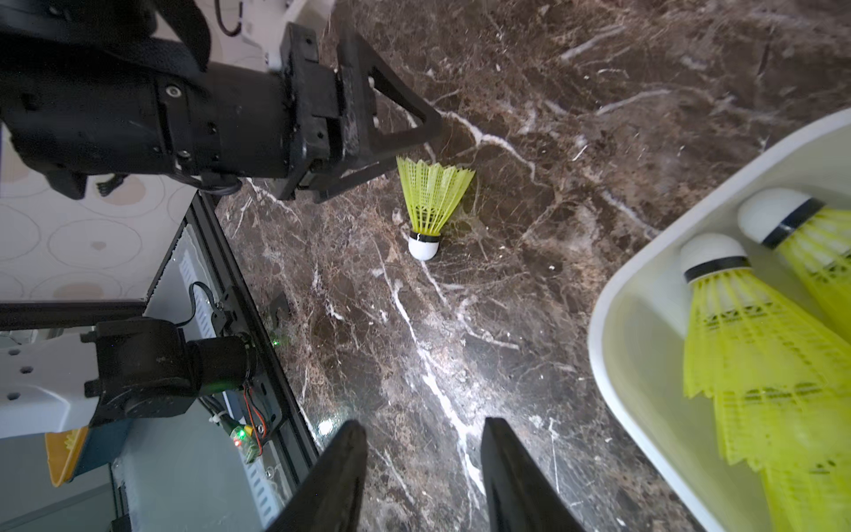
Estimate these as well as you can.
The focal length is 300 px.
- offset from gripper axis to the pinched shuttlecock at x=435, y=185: Right 7 millimetres / up 37 millimetres.
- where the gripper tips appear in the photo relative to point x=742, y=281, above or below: Below.
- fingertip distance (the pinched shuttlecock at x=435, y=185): 167 millimetres.
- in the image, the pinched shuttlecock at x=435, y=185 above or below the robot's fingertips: Above.
